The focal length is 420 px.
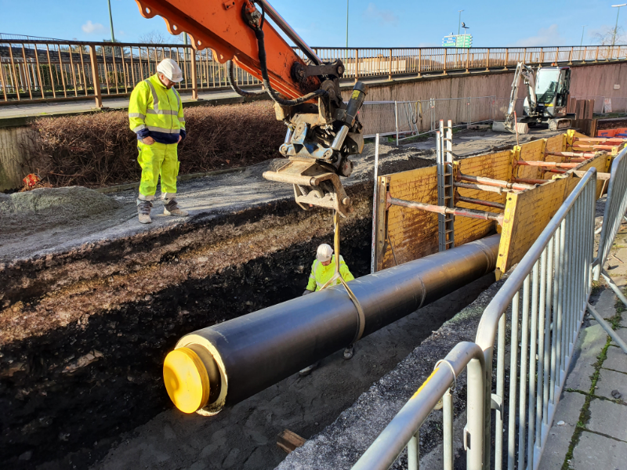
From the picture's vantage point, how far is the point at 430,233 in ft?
23.9

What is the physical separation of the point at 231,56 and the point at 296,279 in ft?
13.6

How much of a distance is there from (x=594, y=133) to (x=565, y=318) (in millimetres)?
18640

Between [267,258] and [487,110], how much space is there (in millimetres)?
20798

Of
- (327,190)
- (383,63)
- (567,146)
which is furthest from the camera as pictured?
(383,63)

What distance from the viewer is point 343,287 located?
12.2 feet

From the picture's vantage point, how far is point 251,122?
10.3m

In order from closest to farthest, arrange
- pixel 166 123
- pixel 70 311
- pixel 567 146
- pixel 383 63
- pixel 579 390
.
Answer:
pixel 579 390 → pixel 70 311 → pixel 166 123 → pixel 567 146 → pixel 383 63

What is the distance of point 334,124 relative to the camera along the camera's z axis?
11.4 ft

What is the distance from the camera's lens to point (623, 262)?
4.29 meters

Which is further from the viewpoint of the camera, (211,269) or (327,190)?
(211,269)

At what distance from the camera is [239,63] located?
319 centimetres

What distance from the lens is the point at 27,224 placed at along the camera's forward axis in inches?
227

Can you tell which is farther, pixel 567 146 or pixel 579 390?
pixel 567 146

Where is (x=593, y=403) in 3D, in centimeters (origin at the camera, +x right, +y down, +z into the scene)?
(159, 96, 240)

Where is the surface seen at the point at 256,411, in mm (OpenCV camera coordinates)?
(-647, 2012, 4816)

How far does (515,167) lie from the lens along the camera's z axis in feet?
27.7

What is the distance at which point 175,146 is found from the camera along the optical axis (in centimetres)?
559

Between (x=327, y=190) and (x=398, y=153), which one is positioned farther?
(x=398, y=153)

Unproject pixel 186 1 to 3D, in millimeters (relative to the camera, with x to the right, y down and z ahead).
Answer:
(-797, -1464, 2648)

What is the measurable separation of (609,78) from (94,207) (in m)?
36.3

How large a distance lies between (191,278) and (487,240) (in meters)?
4.22

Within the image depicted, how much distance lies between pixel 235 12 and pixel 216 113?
23.1 feet
